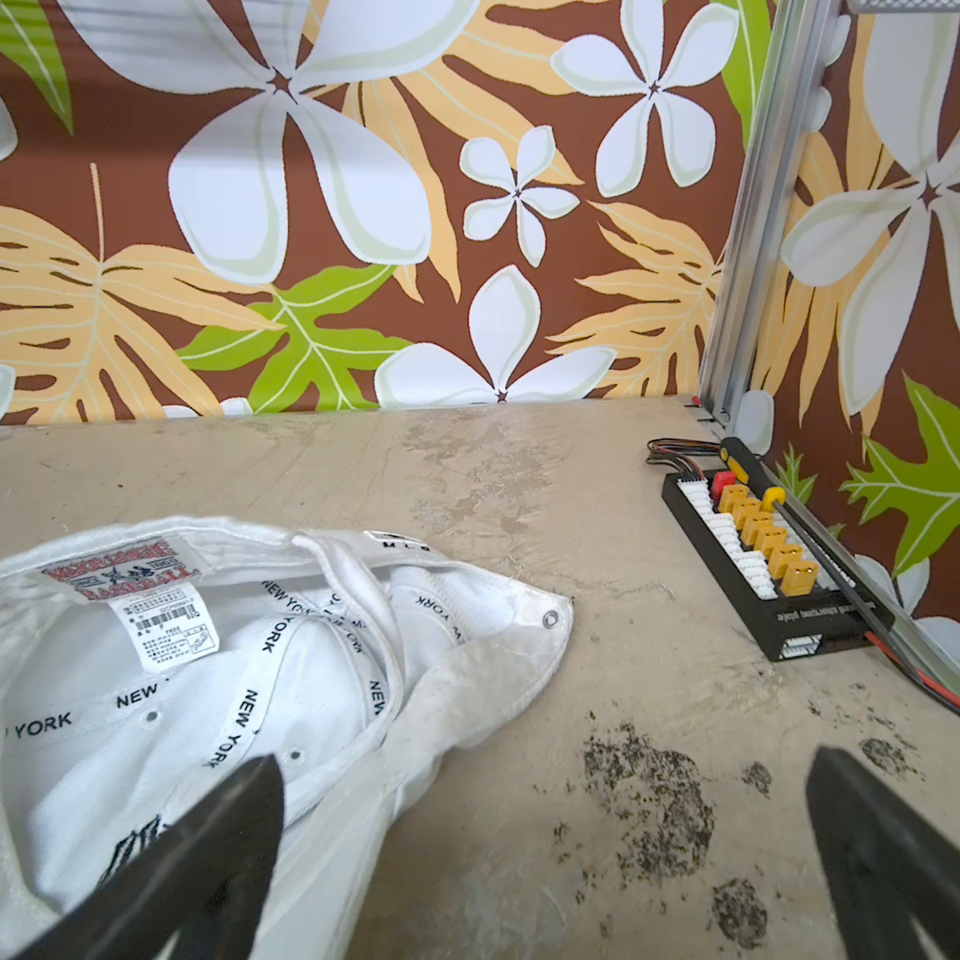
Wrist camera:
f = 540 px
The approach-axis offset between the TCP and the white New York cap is 0.07 m.
